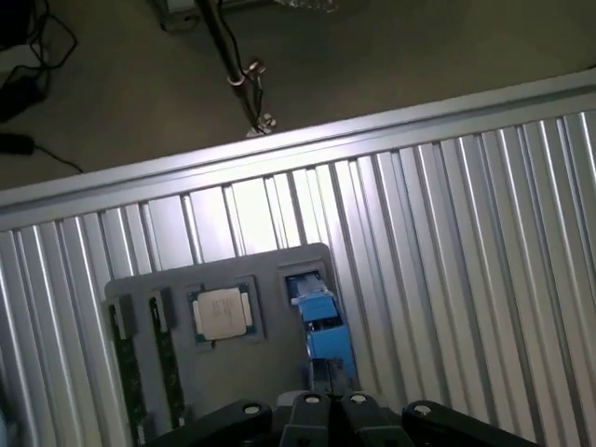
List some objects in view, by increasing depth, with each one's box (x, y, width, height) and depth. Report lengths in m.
green RAM module: [149, 297, 37, 131], 0.308 m
green RAM module: [109, 305, 37, 141], 0.310 m
gray plastic tray: [103, 244, 232, 190], 0.323 m
metal pole: [196, 0, 64, 130], 0.503 m

